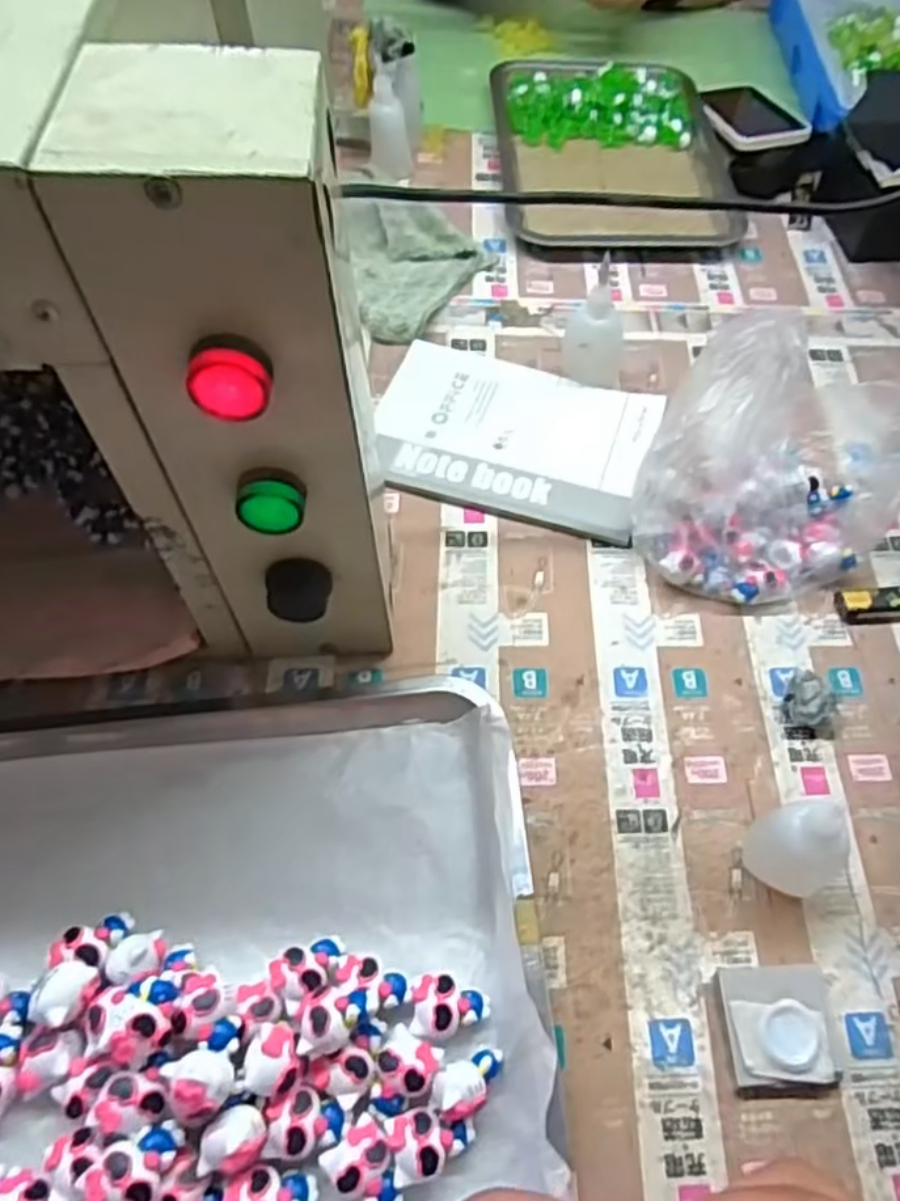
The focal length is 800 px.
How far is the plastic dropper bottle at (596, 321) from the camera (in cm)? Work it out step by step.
Edge pixels: (607, 253), (597, 387)
True size ≈ 9.7 cm
Size in pixels = √((607 - 597)² + (387 - 253)²) = 134 px
Distance from the camera = focal length × true size / size in pixels = 800 × 9.7 / 134 = 57.9 cm
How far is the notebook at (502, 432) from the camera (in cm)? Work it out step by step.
Edge pixels: (375, 408), (639, 474)
True size ≈ 19.4 cm
Size in pixels = √((639 - 375)² + (474 - 408)²) = 272 px
Distance from the camera = focal length × true size / size in pixels = 800 × 19.4 / 272 = 57.1 cm
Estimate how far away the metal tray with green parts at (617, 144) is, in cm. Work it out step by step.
Edge pixels: (497, 152), (725, 152)
True size ≈ 22.1 cm
Size in pixels = 725 - 497 = 228 px
Distance from the camera = focal length × true size / size in pixels = 800 × 22.1 / 228 = 77.5 cm
